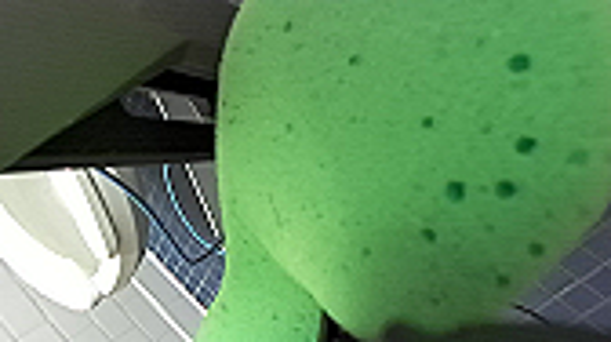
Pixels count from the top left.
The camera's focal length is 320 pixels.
[request] How far is the point at column 23, row 154 from me, looking through this camera?
[reply] 8.5 centimetres
[request] How far are the point at column 67, row 281 and the point at column 143, row 129 from each other?
[reply] 62.5 centimetres
[request] In this photo, does the point at column 49, row 114 lie less than 6 centimetres from the point the shot was taken from?
[reply] No
[request] From where this photo was taken, how far away is the point at column 67, row 281?
[reply] 58.1 centimetres
